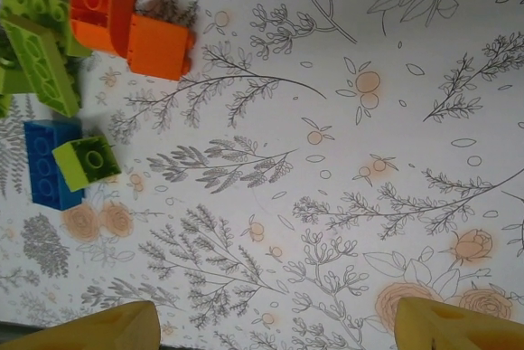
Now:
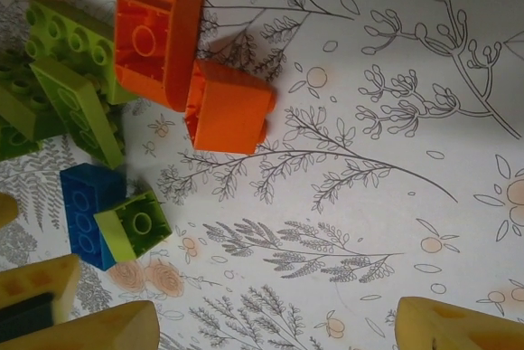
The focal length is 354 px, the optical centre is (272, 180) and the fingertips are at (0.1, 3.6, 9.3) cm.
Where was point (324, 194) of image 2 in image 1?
[236, 111]
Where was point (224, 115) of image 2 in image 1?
[153, 45]
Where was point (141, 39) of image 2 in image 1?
out of view
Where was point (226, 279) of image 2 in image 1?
[167, 206]
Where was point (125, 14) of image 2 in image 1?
out of view
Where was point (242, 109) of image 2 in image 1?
[167, 41]
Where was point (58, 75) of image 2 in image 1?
[24, 25]
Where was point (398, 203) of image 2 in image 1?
[287, 107]
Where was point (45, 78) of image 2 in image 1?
[13, 30]
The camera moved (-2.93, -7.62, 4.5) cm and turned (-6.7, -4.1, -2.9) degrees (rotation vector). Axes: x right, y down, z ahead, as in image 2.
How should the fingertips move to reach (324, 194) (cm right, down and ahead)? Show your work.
Match in image 1: (236, 111)
Lens distortion: small
Without the rotation = (236, 111) rotated by (6.7, 4.1, 2.9) degrees = (265, 66)
Shift in y = 66 − 194 = -128 px
Pixels from centre = 66 − 180 = -114 px
Depth = (focal length × move down − pixels from centre × move ahead) ÷ shift = (354 × (-7.62) − (-114) × 4.5) ÷ (-128) = (-2697.48 − (-513)) ÷ (-128) = -2184.48 ÷ (-128) = 17.1 cm
Right of the camera = (x − centre x) × depth ÷ focal length = (324 − 272) × 17.1 ÷ 354 = 2.5 cm
Down from the camera = (y − centre y) × depth ÷ focal length = (194 − 180) × 17.1 ÷ 354 = 0.7 cm
Offset = (right, down, depth) − fingertips = (2.5, 0.7, 17.1) − (0.1, 3.6, 9.3) = (2.4, -2.9, 7.8) cm
Between the fingers? no
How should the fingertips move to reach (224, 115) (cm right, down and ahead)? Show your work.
Match in image 1: (153, 45)
Lens distortion: small
Without the rotation = (153, 45) rotated by (6.7, 4.1, 2.9) degrees = (183, -7)
Shift in y = -7 − 115 = -122 px
Pixels from centre = -7 − 180 = -187 px
Depth = (focal length × move down − pixels from centre × move ahead) ÷ shift = (354 × (-7.62) − (-187) × 4.5) ÷ (-122) = (-2697.48 − (-841.5)) ÷ (-122) = -1855.98 ÷ (-122) = 15.2 cm
Right of the camera = (x − centre x) × depth ÷ focal length = (224 − 272) × 15.2 ÷ 354 = -2.1 cm
Down from the camera = (y − centre y) × depth ÷ focal length = (115 − 180) × 15.2 ÷ 354 = -2.8 cm
Offset = (right, down, depth) − fingertips = (-2.1, -2.8, 15.2) − (0.1, 3.6, 9.3) = (-2.2, -6.4, 5.9) cm
Between the fingers? no
